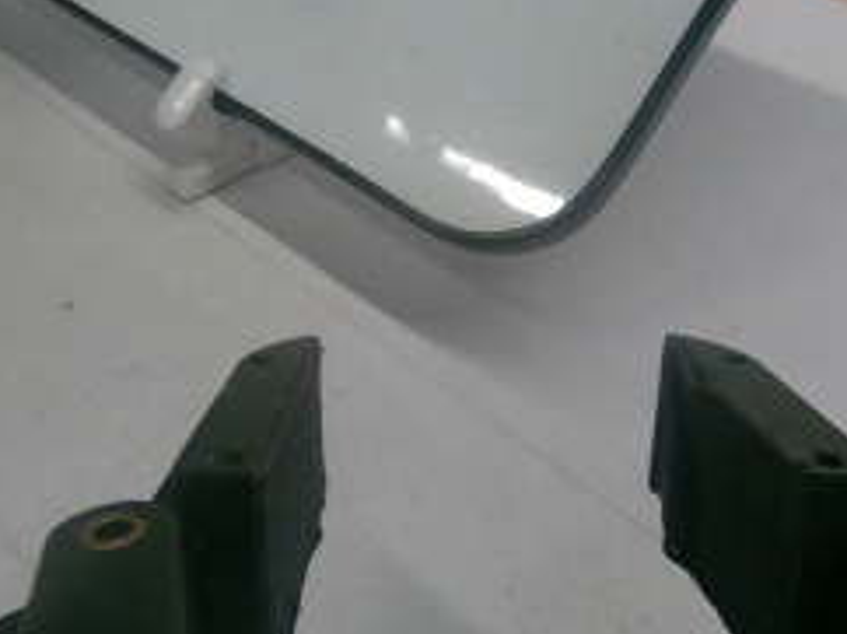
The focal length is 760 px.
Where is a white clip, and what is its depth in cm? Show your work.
Location: (239, 152)
Edge pixels: (165, 92), (236, 178)
Span in pixels = √((236 − 165)² + (178 − 92)²) = 112 px
Real span ≈ 3.3 cm
Depth = focal length × real span / span in pixels = 760 × 3.3 / 112 = 22.4 cm
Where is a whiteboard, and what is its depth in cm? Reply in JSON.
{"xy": [463, 64], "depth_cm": 18.3}
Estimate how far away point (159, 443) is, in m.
0.17
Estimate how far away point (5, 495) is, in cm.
16.3
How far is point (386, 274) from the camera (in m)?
0.21
